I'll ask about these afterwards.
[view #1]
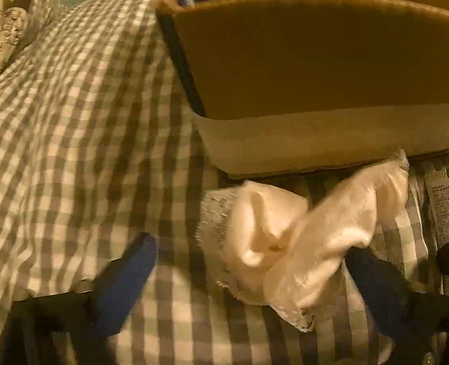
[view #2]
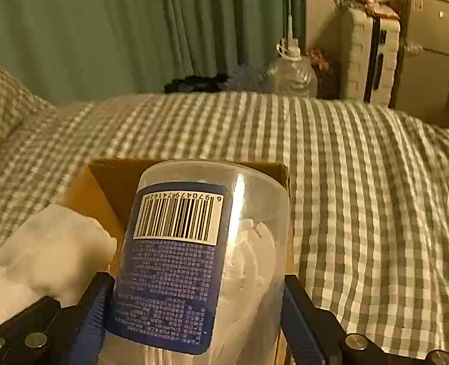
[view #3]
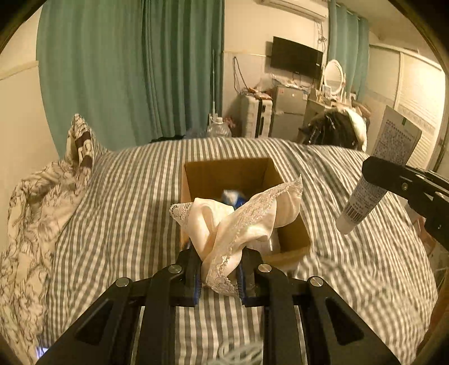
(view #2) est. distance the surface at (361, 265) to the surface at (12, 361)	30.8 centimetres
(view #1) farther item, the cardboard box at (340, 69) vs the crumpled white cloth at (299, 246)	the crumpled white cloth
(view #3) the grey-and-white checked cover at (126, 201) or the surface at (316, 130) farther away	the surface at (316, 130)
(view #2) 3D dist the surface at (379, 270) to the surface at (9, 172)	57.0 centimetres
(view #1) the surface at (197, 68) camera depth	6.4 centimetres
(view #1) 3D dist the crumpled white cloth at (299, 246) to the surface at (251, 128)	4.8 centimetres
